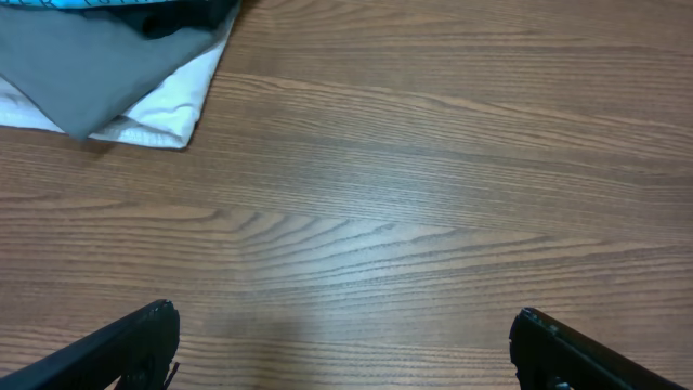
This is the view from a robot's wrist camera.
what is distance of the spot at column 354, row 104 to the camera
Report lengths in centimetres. 40.9cm
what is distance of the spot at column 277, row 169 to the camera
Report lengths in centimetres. 37.7cm
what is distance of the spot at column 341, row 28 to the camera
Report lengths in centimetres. 43.7cm
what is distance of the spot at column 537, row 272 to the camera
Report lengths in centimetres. 37.9cm
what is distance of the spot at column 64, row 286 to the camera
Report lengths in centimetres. 32.1cm
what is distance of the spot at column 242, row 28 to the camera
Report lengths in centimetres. 42.0cm
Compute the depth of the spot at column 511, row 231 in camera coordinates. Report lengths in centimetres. 38.9cm
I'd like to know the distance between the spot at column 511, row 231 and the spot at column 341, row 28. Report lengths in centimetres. 31.5cm
